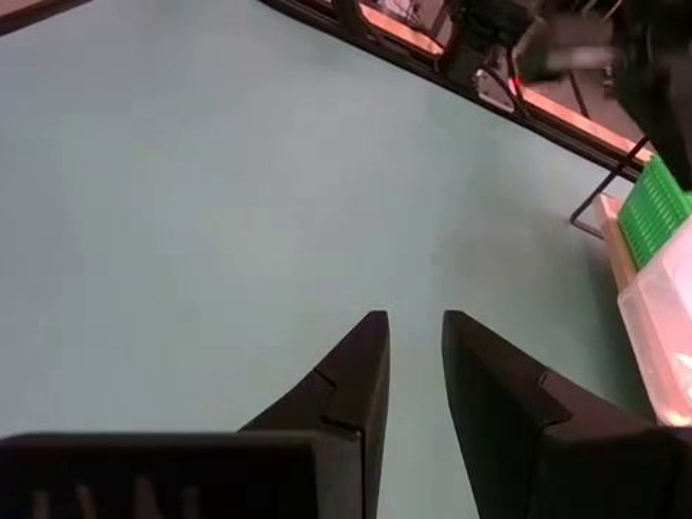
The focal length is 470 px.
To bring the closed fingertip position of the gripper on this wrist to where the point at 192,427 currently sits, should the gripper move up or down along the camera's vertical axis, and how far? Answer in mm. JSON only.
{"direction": "down", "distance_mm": 60}

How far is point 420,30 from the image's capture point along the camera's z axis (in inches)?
23.95

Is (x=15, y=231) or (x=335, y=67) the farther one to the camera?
(x=335, y=67)

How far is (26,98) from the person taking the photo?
328mm

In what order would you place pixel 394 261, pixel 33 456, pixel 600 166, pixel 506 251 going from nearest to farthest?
pixel 33 456 < pixel 394 261 < pixel 506 251 < pixel 600 166

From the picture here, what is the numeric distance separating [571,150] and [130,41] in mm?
523

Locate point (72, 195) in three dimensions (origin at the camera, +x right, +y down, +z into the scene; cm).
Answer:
(-16.0, -3.8, 28.9)

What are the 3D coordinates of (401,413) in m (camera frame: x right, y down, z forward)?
(0.032, 0.088, 0.268)

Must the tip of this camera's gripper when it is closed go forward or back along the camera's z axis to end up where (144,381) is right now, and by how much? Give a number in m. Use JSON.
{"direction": "forward", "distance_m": 0.125}

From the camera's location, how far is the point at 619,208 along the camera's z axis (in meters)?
0.445

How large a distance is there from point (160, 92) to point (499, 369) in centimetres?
38.4

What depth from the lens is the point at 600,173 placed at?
60.1cm

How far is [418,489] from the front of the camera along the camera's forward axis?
241 millimetres

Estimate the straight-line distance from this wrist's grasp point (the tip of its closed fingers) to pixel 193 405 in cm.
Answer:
16.3

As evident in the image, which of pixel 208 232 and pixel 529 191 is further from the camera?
pixel 529 191

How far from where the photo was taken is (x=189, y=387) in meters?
0.238

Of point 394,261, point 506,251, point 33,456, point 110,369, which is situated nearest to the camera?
point 33,456

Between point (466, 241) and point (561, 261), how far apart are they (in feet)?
0.352

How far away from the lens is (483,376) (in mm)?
79

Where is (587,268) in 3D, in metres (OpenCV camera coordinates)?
(0.234, 0.009, 0.439)

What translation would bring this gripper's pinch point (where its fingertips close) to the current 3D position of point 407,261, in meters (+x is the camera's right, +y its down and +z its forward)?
(0.028, -0.017, 0.248)

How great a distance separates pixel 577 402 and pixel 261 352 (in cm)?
21.7

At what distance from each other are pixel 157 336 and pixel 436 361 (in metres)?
0.165

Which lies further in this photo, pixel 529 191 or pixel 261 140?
pixel 529 191

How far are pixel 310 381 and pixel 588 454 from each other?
0.040 m

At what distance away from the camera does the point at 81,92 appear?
351 mm

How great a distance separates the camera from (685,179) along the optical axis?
0.250m
